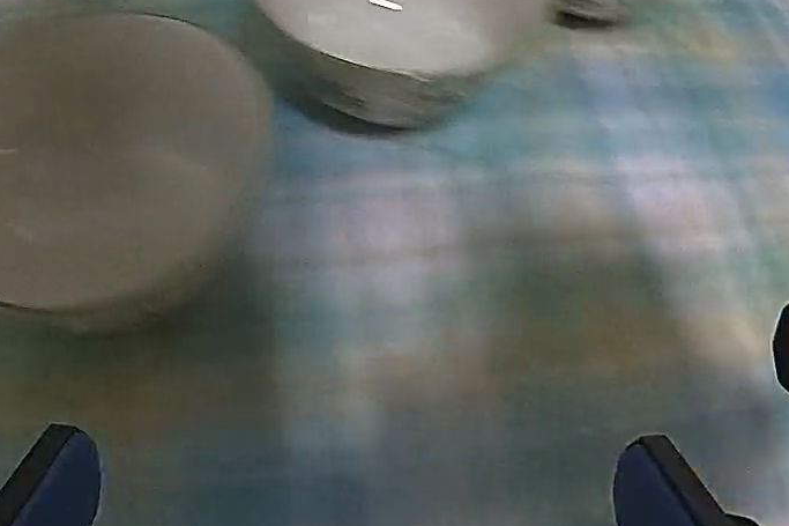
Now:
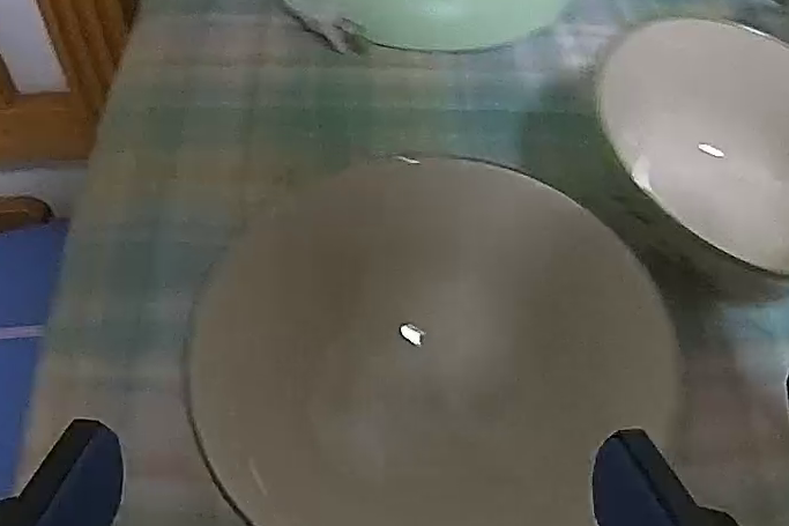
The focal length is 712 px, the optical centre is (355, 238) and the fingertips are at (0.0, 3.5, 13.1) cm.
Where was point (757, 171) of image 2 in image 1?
[437, 19]
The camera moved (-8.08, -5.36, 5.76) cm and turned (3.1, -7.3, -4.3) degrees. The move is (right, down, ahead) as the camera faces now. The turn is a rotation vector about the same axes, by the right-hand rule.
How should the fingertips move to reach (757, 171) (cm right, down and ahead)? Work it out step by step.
Match in image 1: (437, 19)
Lens distortion: too large to triangulate
Estimated depth: about 26.7 cm
Right of the camera: about 17.1 cm
Down from the camera: about -2.8 cm
Offset = (right, down, depth) - fingertips = (17.1, -2.8, 26.7) - (0.0, 3.5, 13.1) = (17.1, -6.3, 13.6) cm
Would closing now pinch that exact spot? no
